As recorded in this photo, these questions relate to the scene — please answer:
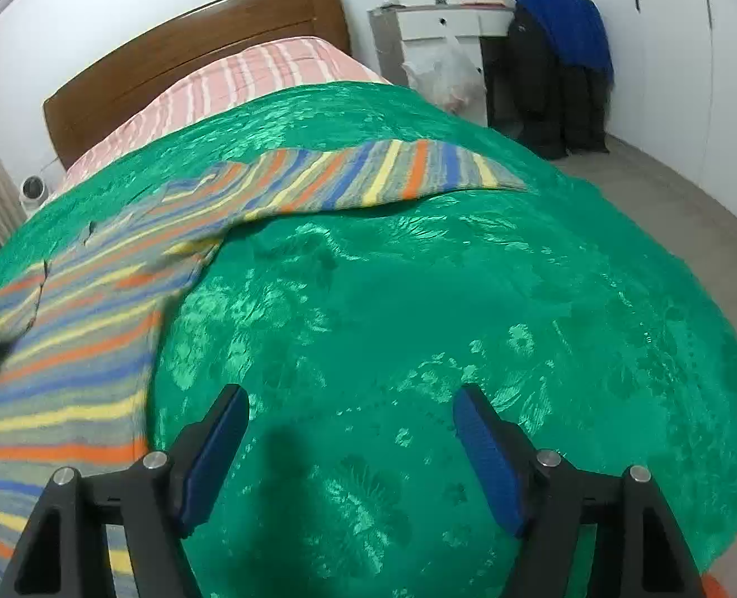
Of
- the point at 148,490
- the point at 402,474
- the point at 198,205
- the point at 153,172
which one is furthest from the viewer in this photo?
the point at 153,172

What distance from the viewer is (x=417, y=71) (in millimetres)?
1279

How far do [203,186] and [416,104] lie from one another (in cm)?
46.3

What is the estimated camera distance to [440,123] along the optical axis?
0.430 meters

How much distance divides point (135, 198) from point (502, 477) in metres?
0.595

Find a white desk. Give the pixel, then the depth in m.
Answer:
(450,24), 1.150 m

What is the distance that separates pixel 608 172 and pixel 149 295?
177.3 cm

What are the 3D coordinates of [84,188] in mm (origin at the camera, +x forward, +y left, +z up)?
(738, 857, 339)

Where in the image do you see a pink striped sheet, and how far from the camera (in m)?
[254,71], 1.168 m

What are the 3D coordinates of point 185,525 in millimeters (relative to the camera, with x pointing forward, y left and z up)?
(53, 38, -48)

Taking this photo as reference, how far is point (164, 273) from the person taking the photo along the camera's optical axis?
23.7cm

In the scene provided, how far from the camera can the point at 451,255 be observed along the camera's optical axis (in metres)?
0.177

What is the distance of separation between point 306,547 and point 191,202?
0.359m

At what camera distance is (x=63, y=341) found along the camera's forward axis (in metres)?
0.193

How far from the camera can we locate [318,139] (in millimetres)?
385

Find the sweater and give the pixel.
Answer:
(81, 335)

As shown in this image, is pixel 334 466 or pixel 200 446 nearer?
pixel 200 446

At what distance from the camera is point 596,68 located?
1.141m

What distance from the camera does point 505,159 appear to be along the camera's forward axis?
332mm

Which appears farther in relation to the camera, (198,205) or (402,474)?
(198,205)

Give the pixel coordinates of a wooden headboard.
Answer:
[198,44]
